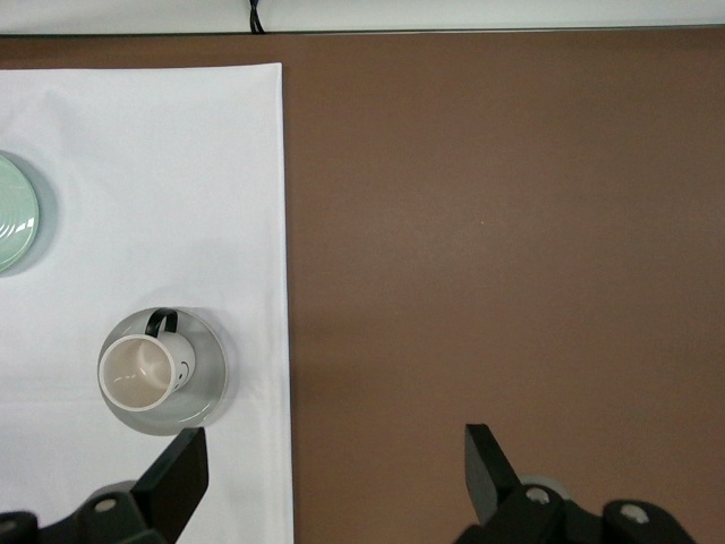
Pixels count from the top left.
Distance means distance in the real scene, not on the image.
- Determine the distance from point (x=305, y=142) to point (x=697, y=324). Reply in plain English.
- That's roughly 63.2 cm.
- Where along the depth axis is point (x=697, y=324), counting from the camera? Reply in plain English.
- Around 63.6 cm.
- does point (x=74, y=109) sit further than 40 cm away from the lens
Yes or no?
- yes
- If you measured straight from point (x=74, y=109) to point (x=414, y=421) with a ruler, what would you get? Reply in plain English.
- Straight line: 67.3 cm.
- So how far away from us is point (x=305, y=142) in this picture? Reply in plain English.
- Somewhere near 63.6 cm.
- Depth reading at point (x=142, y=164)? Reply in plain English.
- I'd estimate 63.5 cm.
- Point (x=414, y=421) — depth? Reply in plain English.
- About 63.7 cm.
